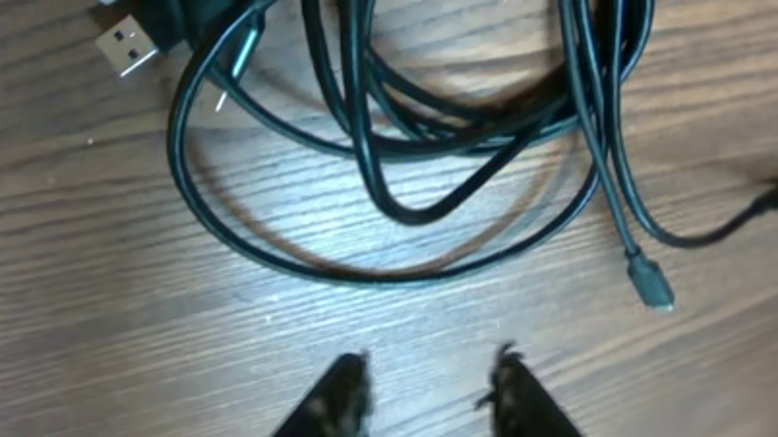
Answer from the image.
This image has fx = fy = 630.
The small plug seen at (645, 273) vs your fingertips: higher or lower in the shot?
In the shot, the small plug seen at (645, 273) appears higher than the fingertips.
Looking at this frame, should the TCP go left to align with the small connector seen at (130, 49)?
Yes.
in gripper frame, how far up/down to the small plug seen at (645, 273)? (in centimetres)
The gripper should go 8.7cm down.
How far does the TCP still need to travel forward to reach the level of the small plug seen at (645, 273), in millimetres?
I'd say 152mm.
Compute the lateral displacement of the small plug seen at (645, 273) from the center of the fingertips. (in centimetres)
That's 8.9cm right.
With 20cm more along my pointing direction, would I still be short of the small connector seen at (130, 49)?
No.
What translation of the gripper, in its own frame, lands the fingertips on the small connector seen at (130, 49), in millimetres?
Shift 84mm left, 26mm up and 97mm forward.
